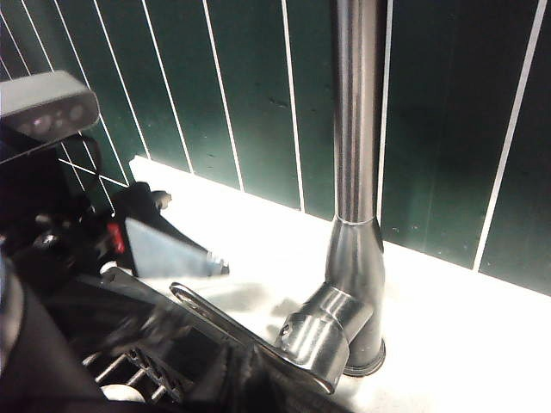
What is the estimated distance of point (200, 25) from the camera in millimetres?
311

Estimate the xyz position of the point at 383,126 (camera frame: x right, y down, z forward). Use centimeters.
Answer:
(7.3, -5.6, 27.9)

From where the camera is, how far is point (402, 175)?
0.293 m

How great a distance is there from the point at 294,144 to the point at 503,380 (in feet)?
0.778

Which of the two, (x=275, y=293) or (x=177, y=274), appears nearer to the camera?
(x=177, y=274)

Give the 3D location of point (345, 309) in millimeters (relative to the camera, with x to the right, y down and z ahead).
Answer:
(42, 67, 252)

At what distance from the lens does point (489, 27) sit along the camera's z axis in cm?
20.9

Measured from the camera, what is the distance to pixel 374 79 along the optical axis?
179 millimetres

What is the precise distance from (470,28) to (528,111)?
5.7 cm

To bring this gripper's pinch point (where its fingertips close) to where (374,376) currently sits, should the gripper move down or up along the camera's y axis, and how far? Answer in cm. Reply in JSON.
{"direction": "down", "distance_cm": 9.5}

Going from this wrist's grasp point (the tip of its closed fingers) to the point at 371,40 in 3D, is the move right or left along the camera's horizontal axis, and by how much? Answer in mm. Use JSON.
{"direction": "right", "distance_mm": 48}

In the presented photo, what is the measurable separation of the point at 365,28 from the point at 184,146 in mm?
284

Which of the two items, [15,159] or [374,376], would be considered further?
[374,376]

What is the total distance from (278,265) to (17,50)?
443 mm

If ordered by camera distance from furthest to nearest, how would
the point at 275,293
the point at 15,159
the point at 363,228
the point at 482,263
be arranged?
the point at 275,293 → the point at 482,263 → the point at 363,228 → the point at 15,159

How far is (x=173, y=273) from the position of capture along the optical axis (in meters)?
0.221

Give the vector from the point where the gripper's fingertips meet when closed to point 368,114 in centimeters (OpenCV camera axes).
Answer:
(5.1, -8.1, 9.2)

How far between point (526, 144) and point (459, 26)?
0.080m

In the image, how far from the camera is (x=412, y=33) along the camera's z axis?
0.230m

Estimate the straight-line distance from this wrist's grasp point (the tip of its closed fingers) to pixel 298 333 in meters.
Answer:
0.143

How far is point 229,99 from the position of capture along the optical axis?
0.335 metres

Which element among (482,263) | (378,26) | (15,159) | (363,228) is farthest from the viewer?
(482,263)

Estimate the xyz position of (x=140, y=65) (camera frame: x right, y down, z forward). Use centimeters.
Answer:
(-13.5, -13.5, 38.0)

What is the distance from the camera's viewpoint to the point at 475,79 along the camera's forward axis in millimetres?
228

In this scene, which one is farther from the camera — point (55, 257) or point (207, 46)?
point (207, 46)

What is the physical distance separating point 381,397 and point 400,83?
8.76 inches

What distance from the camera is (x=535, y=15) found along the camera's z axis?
0.195 m
